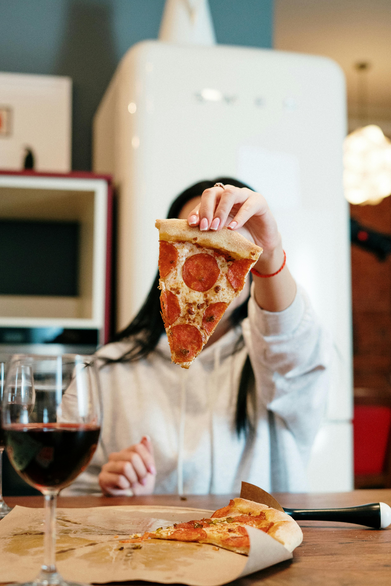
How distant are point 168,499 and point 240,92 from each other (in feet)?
4.87

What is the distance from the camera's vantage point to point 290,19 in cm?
399

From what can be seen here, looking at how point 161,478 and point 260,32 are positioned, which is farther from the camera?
point 260,32

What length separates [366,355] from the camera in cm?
587

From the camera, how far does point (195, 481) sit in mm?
1307

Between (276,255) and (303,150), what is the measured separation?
115cm

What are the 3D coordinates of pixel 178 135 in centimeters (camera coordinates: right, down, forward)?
(-6, -53, 194)

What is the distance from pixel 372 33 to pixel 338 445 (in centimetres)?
331

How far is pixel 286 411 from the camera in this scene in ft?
4.30

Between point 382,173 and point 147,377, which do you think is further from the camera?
point 382,173

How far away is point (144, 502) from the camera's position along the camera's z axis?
93 centimetres

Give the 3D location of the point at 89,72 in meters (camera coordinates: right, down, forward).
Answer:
(-0.45, -0.95, 2.47)

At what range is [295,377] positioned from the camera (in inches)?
50.1

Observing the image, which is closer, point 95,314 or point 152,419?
point 152,419

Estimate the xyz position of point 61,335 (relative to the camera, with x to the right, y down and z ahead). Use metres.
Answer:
(-0.44, 0.14, 1.91)

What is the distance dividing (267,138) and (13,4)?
50.5 inches

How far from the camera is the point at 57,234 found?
93.2 inches

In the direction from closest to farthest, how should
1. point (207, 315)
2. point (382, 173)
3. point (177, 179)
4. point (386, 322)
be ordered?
point (207, 315), point (177, 179), point (382, 173), point (386, 322)

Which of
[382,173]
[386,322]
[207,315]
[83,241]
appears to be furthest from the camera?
[386,322]

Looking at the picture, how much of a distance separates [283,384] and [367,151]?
281cm

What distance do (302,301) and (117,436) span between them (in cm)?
61

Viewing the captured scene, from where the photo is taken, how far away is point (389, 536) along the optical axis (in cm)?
72

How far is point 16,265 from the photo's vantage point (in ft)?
7.57
